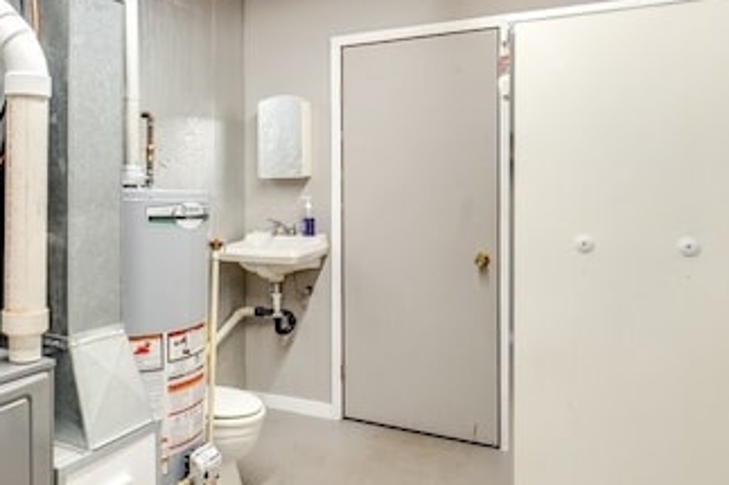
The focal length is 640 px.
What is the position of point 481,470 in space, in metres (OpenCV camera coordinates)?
(0.52, 1.07, 3.31)

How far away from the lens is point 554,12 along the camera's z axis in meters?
2.57

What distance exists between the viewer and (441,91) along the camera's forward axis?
3.52 m

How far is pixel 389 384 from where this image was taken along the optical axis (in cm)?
373

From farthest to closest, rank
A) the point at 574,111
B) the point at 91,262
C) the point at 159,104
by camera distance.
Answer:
the point at 159,104 → the point at 574,111 → the point at 91,262

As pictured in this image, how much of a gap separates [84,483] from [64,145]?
909 millimetres

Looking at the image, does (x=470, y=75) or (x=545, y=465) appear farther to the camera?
(x=470, y=75)

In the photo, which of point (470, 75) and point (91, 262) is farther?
point (470, 75)

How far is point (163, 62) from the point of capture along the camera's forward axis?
318cm

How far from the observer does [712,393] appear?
252 centimetres

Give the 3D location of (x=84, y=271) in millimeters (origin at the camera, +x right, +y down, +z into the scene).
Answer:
(-808, 86, 1740)

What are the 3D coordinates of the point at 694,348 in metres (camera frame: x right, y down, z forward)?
(1.10, 0.35, 2.53)

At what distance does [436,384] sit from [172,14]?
2453 millimetres

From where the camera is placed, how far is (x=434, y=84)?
352cm

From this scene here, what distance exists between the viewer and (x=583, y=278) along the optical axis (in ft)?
8.64

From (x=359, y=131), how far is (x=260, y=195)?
2.41 feet

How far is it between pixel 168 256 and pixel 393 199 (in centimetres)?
176

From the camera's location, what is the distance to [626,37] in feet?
8.20

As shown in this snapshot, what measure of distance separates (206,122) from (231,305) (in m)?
1.10

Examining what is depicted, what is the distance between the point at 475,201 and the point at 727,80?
4.31 feet

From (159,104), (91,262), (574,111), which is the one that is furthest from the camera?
(159,104)

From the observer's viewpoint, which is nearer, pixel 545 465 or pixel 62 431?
pixel 62 431

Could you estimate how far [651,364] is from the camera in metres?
2.58
